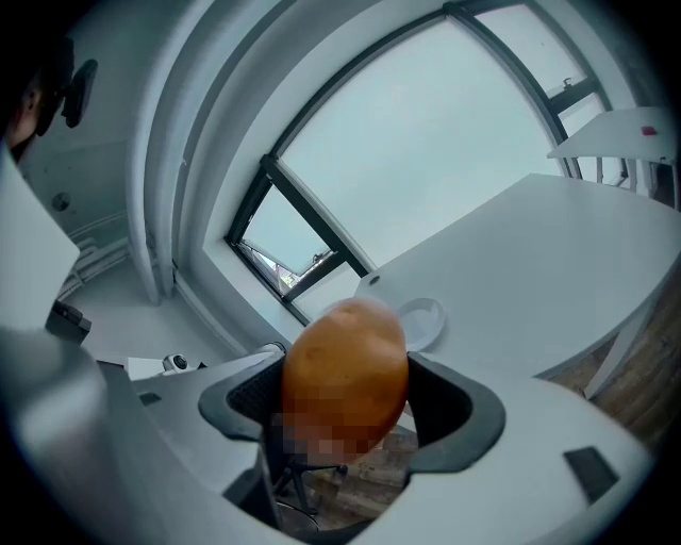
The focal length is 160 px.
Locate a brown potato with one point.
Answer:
(346,373)

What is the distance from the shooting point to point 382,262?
1.152 m

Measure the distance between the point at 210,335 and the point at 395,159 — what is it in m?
2.613

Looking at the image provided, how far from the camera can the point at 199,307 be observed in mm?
1426

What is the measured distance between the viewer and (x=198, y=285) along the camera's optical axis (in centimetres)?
154.7

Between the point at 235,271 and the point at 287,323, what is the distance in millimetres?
704

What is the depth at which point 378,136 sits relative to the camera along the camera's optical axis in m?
0.762

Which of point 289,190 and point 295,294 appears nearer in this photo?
point 289,190

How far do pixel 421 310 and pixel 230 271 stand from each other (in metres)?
1.558

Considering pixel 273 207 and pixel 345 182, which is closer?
pixel 345 182

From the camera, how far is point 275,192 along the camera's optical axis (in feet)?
3.710

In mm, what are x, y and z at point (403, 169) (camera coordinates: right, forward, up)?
(365, 816, 596)

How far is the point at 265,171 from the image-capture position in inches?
38.99

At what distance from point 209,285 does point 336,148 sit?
1822 mm

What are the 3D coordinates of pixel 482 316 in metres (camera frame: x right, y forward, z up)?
(0.250, 0.226, -0.080)

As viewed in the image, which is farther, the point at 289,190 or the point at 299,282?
the point at 299,282

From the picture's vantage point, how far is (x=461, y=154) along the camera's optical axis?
0.664 meters

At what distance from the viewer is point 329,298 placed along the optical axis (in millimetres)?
1453
